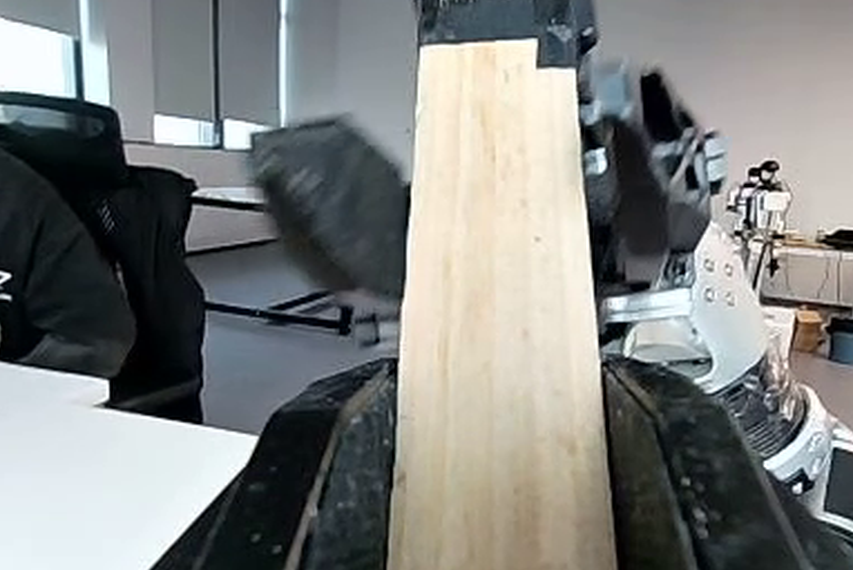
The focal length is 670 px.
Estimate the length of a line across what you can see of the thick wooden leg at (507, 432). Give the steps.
Physical size ≈ 2.7 cm
Edge pixels: (398, 432), (604, 432)
Size in the image = 604 − 398 = 206 px
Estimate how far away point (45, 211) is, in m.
0.957
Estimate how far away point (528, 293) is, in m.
0.096
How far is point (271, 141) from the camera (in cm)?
14.7
